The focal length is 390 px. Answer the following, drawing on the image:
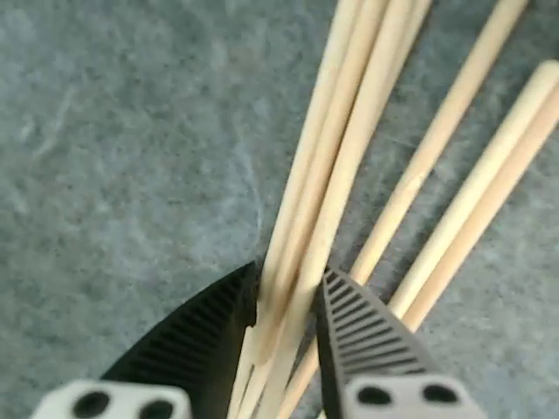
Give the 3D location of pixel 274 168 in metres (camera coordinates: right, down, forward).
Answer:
(-0.001, -0.014, 0.129)

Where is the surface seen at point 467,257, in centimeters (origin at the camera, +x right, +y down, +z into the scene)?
(5.9, 1.5, 12.3)

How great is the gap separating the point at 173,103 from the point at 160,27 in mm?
21

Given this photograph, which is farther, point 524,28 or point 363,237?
point 363,237

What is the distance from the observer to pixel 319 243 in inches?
4.88

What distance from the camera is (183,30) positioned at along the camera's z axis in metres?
0.113

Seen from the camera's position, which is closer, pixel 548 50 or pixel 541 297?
pixel 548 50

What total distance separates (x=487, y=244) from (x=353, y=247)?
1.60 inches

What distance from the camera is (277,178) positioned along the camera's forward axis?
130mm

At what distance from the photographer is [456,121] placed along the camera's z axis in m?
0.110

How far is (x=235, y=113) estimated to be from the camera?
0.401 ft

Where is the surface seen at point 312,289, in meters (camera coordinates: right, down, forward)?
(0.011, 0.026, 0.127)

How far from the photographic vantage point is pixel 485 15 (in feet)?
0.334

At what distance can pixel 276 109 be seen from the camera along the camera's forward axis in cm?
12.1

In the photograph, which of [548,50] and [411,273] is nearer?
[548,50]

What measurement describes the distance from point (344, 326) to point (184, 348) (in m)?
0.038

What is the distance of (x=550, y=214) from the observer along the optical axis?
0.116m

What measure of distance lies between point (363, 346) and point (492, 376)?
0.274ft

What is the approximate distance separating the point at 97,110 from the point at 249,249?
2.64 inches

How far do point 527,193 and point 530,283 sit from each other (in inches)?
1.25

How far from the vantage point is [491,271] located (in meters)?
0.125
